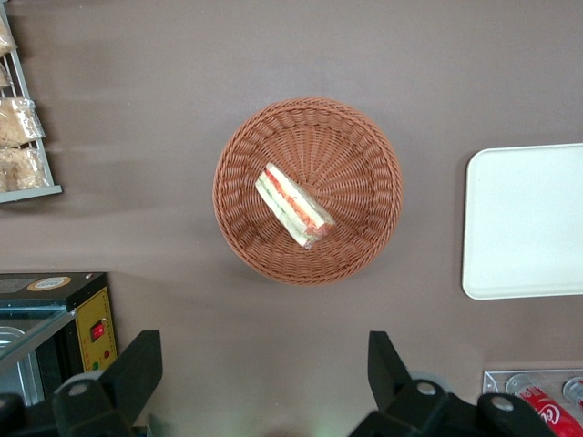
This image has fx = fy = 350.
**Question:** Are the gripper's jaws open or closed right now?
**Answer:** Wide open

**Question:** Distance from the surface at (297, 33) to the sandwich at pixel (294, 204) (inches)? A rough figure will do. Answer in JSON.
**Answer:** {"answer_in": 11}

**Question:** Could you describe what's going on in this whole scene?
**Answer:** Looking down on a grey surface, a round woven basket holds a wrapped sandwich, with a plain white tray to its right. A rack of packaged food sits at the upper left, a black and yellow appliance at the lower left, and red cans in a clear holder at the lower right. Two dark gripper fingers reach in from the bottom edge.

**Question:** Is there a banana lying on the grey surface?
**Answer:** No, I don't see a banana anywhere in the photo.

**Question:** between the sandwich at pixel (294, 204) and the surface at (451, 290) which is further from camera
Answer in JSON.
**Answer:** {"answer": "surface at (451, 290)"}

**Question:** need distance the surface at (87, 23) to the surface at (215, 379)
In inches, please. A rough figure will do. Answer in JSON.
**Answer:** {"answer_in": 26}

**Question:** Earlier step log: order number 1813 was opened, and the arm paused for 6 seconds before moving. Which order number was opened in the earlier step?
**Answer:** The order number opened was 1813.

